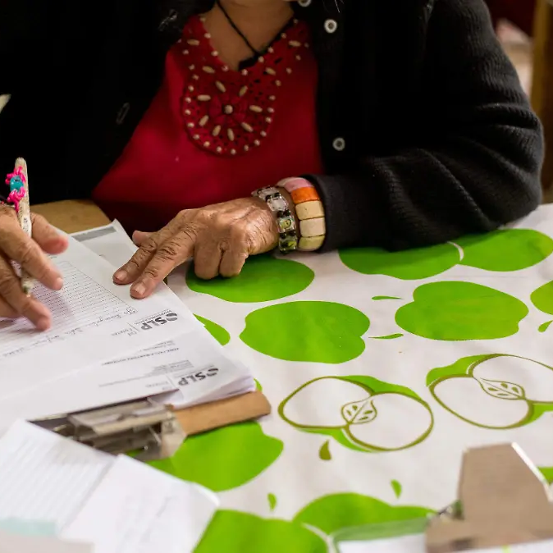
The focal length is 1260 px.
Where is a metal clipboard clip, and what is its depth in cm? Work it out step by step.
Position in the image: (124, 428)
Opposite edges: (37, 422), (183, 434)
Span in pixels = √((183 - 37)² + (434 - 422)²) = 146 px
True span ≈ 9.8 cm
Depth = focal length · true span / span in pixels = 1260 · 9.8 / 146 = 84.6 cm
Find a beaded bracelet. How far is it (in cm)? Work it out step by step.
Position in the image: (307, 212)
Opposite edges: (297, 177), (317, 249)
Span in pixels = √((317 - 297)² + (249 - 177)²) = 75 px
True span ≈ 6.5 cm
Depth = focal length · true span / span in pixels = 1260 · 6.5 / 75 = 109.2 cm
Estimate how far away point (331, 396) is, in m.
0.893
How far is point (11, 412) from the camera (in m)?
0.864
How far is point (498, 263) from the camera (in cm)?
106.5
